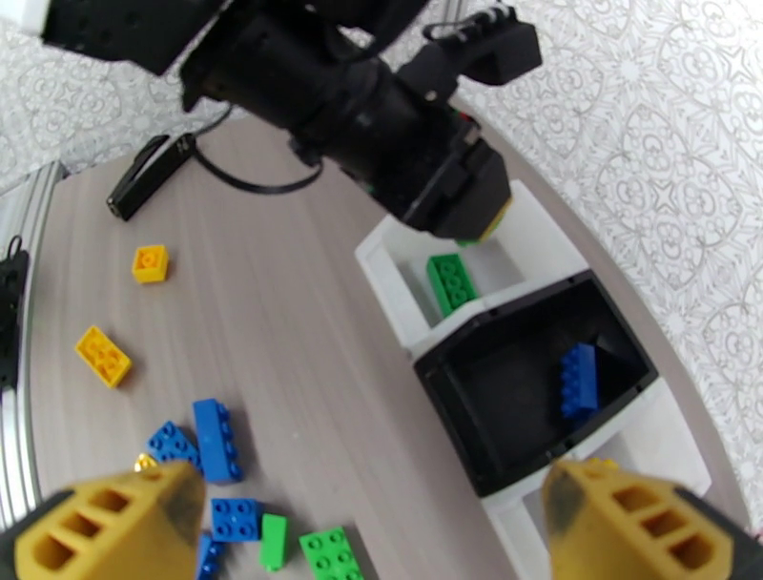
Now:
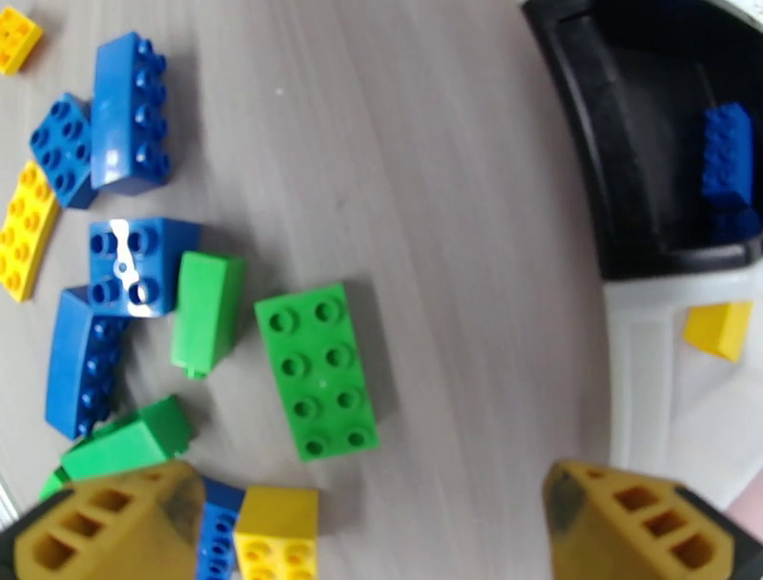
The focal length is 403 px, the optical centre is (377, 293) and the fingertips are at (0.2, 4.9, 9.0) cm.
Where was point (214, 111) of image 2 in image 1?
[261, 444]
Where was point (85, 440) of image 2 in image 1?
out of view
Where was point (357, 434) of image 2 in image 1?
out of view
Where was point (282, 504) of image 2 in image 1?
out of view
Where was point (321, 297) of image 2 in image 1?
[332, 532]
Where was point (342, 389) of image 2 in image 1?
[347, 572]
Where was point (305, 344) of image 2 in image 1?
[326, 553]
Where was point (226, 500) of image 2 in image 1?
out of view
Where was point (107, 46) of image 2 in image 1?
[198, 403]
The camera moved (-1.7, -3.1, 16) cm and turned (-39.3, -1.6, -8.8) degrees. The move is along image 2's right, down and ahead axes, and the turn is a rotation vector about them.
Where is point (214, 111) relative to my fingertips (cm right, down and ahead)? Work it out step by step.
Match in image 1: (261, 444)
Lens distortion: too large to triangulate
Depth: about 14.3 cm
Right of the camera: about -6.8 cm
Down from the camera: about -7.6 cm
Offset = (right, down, depth) - fingertips = (-6.8, -7.6, 14.3) - (0.2, 4.9, 9.0) = (-7.0, -12.5, 5.3) cm
Between the fingers? no
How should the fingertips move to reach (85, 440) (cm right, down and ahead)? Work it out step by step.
Match in image 1: out of view, so can't triangulate
Depth: about 12.9 cm
Right of the camera: about -13.0 cm
Down from the camera: about 6.5 cm
Offset = (right, down, depth) - fingertips = (-13.0, 6.5, 12.9) - (0.2, 4.9, 9.0) = (-13.2, 1.6, 3.9) cm
Between the fingers? no
